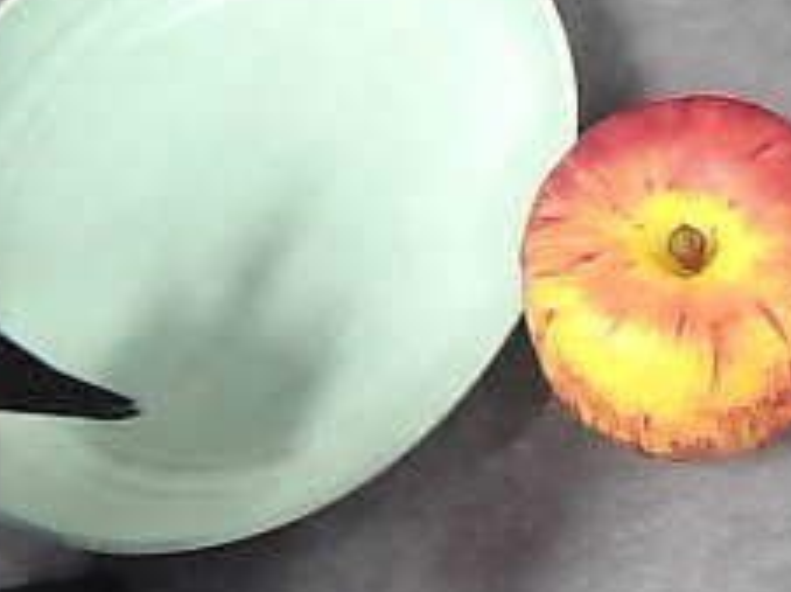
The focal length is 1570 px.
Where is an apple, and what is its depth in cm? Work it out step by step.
Position in the image: (694, 274)
Opposite edges: (682, 100), (709, 453)
Size in the image = √((709 − 682)² + (453 − 100)²) = 354 px
Actual size ≈ 7.0 cm
Depth = focal length × actual size ÷ size in the image = 1570 × 7.0 ÷ 354 = 31.0 cm
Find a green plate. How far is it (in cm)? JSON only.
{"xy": [236, 159], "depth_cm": 43.7}
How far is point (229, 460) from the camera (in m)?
0.399
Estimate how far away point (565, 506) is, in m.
0.359
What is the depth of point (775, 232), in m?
0.297
